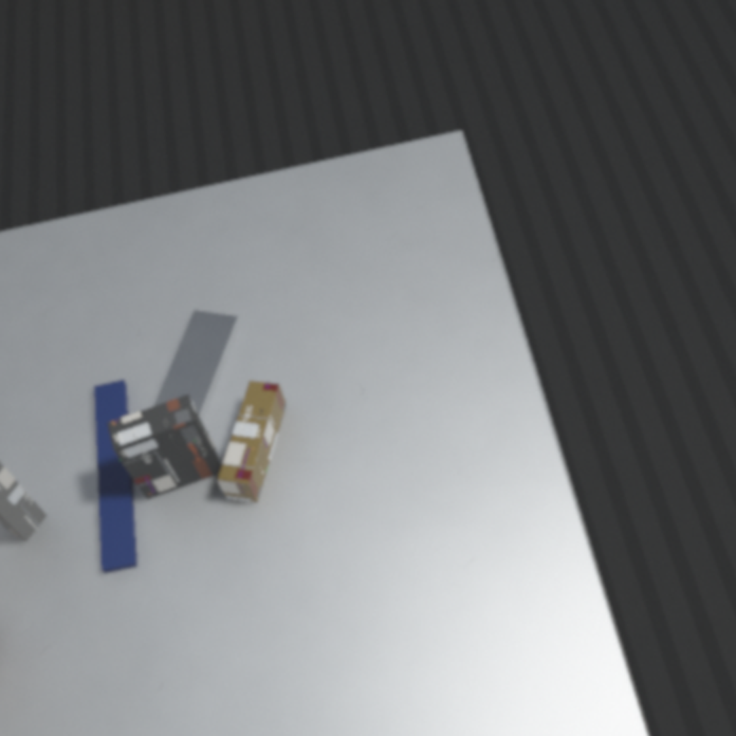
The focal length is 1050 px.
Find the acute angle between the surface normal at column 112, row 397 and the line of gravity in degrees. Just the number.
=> 0
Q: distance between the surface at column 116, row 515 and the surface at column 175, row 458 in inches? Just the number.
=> 2.1
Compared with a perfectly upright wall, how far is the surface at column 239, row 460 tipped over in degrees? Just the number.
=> 90
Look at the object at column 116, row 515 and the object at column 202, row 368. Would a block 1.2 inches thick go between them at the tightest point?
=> Nope.
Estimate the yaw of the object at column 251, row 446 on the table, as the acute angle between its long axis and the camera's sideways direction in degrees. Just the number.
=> 78
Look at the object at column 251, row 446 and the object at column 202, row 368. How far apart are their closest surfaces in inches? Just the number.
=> 1.2
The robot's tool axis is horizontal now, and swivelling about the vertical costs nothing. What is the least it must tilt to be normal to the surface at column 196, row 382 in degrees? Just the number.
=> 90
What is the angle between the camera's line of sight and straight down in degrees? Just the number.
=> 34
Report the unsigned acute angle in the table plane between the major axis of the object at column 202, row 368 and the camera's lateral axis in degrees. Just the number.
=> 75
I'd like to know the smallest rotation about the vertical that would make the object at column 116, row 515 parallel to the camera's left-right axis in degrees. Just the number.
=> 80
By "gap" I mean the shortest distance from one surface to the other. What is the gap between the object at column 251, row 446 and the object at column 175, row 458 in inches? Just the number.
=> 0.3
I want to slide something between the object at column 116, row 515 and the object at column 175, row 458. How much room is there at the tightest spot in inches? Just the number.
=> 0.2
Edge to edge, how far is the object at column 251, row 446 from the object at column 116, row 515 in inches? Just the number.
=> 2.2
